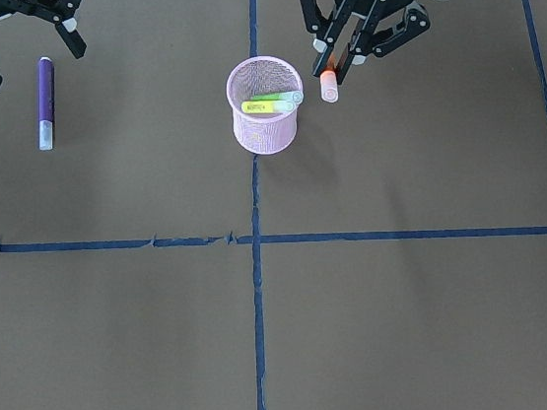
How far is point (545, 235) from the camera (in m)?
0.852
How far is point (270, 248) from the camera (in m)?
0.830
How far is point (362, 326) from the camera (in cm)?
79.4
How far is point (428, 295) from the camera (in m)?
0.814
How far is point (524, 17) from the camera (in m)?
0.987
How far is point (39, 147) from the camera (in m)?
0.870
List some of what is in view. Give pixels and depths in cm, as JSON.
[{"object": "purple highlighter pen", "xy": [46, 90], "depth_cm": 89.6}]
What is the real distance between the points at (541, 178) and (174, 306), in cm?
49.1
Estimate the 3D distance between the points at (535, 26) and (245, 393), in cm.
64.7
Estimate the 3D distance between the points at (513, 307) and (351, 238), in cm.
21.0
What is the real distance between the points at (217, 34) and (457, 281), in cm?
46.6
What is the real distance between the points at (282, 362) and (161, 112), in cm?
35.6
